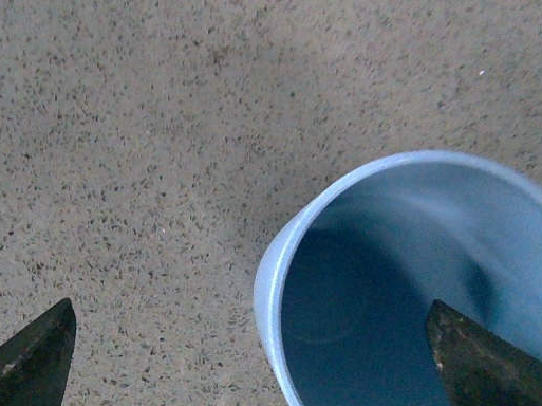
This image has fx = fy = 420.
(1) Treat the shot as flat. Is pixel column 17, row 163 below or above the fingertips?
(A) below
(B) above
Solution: B
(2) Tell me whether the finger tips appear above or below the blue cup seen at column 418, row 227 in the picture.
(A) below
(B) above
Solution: A
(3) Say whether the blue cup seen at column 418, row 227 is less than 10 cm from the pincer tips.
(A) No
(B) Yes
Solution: B
